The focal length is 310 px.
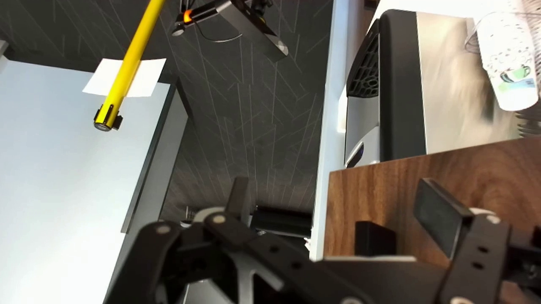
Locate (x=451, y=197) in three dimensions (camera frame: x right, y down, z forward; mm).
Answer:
(76, 19, 132)

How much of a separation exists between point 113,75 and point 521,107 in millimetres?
1471

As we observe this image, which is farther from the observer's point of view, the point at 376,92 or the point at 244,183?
the point at 376,92

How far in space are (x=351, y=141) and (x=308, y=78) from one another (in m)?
1.426

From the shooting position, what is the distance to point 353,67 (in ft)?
3.117

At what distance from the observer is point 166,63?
94.08 inches

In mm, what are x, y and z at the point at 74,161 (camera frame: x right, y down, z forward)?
(-1429, 59, 2234)

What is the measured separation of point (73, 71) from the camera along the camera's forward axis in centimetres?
257.7

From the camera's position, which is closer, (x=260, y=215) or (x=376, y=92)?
(x=376, y=92)

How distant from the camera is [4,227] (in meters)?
2.040

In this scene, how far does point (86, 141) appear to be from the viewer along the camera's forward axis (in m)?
2.302

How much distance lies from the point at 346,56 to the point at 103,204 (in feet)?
5.993

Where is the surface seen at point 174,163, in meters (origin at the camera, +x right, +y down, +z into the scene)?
(-0.857, 0.090, 2.702)

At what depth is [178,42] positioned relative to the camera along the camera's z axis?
2.163 meters

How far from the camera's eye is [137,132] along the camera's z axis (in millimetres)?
2320

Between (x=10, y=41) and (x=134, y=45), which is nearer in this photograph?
(x=134, y=45)

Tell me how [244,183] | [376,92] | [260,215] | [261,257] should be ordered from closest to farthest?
[261,257] < [244,183] < [376,92] < [260,215]

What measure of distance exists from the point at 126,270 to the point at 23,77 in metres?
3.247

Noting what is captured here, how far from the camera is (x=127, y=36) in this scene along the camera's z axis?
2277 millimetres

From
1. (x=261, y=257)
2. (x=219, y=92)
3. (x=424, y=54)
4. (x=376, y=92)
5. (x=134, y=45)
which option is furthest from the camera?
(x=219, y=92)

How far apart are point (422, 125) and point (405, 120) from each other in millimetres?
34

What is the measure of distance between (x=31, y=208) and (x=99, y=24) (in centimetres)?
135.4

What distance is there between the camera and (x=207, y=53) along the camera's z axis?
7.279 ft
